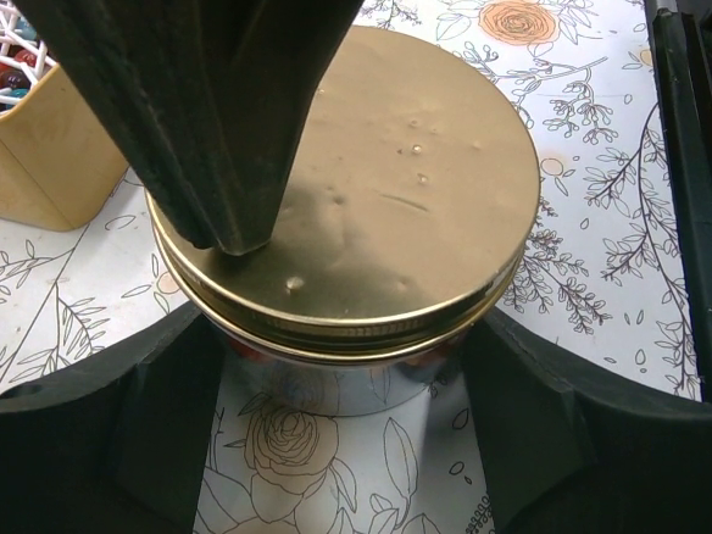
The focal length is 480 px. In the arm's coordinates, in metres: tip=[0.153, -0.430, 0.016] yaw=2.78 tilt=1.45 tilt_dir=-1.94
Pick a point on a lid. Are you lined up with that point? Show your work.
Lid: at (405, 217)
Where the gripper would land if lowered straight down: (344, 303)
Gap right in the image ≈ 0.010 m
Gap up in the image ≈ -0.013 m (measured parallel to the ground, though from here the point appears above the landing spot)
Image right, in the arm's axes = (cos(yaw), sin(yaw)) = (cos(2.78), sin(2.78)) = (-0.935, 0.354)
Image up, in the arm's axes = (-sin(yaw), cos(yaw)) = (-0.354, -0.935)
Move = gap right · image right + gap up · image up = 0.010 · (-0.935, 0.354) + (-0.013) · (-0.354, -0.935) = (-0.005, 0.016) m
Goal = tip + move = (0.153, -0.430) + (-0.005, 0.016) = (0.148, -0.414) m
Distance to move = √((-0.005)² + 0.016²) = 0.017 m
Lined up (within 0.02 m)? 0.017 < 0.02, so yes
